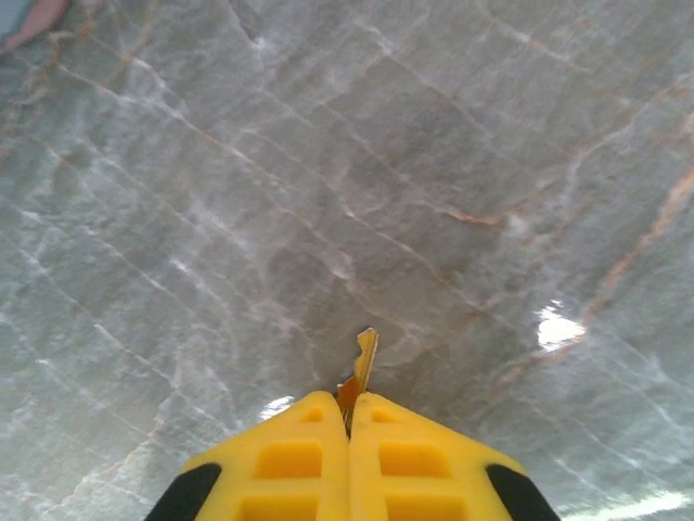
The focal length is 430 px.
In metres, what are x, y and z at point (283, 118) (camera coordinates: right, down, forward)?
(-0.013, -0.027, 0.083)

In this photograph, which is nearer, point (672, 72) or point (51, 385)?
point (672, 72)

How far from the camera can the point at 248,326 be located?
0.094 m

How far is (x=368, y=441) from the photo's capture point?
0.070m

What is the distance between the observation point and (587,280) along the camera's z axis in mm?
81

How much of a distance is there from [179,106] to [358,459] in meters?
0.074

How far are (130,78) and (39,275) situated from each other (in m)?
0.051

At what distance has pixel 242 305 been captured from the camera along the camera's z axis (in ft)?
0.305

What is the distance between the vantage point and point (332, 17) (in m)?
0.077

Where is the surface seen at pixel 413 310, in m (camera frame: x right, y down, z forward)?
(0.013, 0.011, 0.088)

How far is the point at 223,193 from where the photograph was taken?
3.46 inches

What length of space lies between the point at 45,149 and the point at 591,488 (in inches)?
5.49

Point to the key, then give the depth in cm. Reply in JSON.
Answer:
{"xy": [363, 359], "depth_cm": 9.2}

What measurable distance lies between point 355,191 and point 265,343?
1.54 inches

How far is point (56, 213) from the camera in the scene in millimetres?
94

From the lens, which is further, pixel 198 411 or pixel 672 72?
pixel 198 411

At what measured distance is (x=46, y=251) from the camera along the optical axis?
0.097 meters
